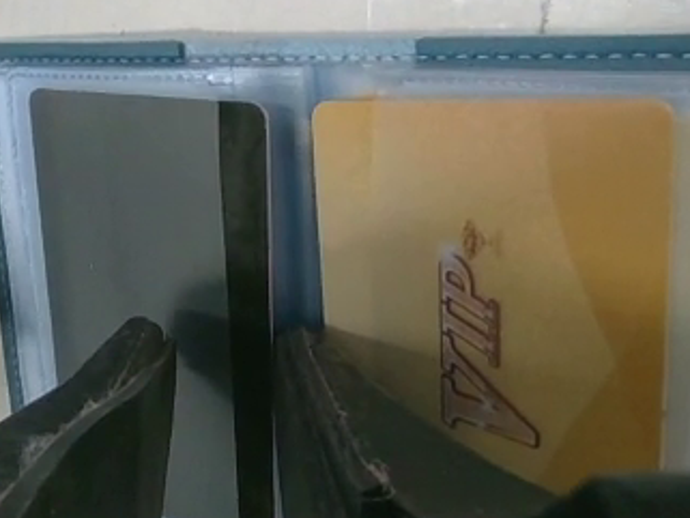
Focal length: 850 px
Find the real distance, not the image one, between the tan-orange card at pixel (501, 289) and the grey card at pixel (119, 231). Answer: 7.3 cm
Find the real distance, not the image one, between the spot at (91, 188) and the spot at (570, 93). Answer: 8.9 cm
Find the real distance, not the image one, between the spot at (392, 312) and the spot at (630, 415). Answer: 3.4 cm
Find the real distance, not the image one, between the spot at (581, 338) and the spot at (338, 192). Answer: 3.8 cm
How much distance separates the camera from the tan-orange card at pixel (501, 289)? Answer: 11.5 cm
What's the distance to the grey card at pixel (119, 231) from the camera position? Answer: 15.2 cm
